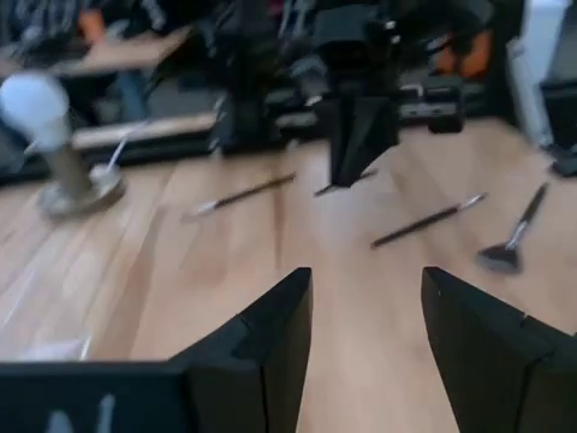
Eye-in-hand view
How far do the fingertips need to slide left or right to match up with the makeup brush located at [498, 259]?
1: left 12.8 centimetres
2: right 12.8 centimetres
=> 2
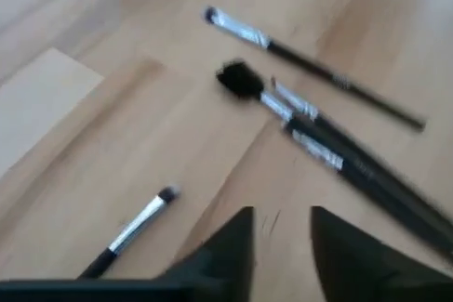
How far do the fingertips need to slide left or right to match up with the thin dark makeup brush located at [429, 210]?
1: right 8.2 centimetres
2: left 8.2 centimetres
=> 1
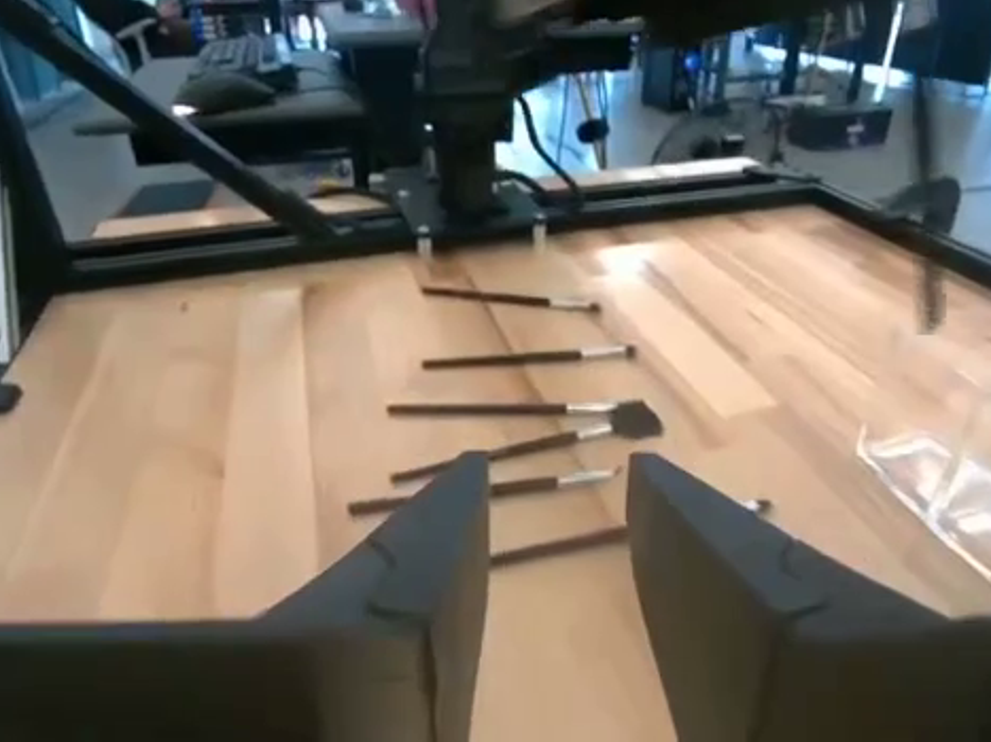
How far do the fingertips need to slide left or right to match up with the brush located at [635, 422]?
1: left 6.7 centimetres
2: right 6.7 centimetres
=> 2
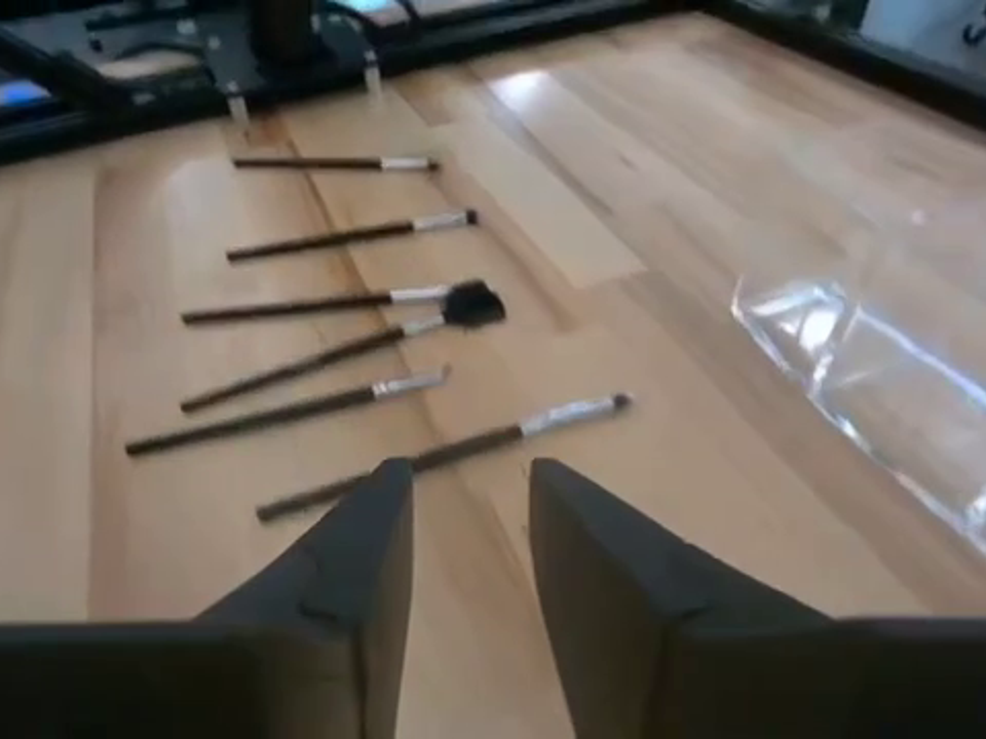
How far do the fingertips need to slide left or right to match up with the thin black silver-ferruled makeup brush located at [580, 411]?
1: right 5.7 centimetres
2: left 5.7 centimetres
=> 1
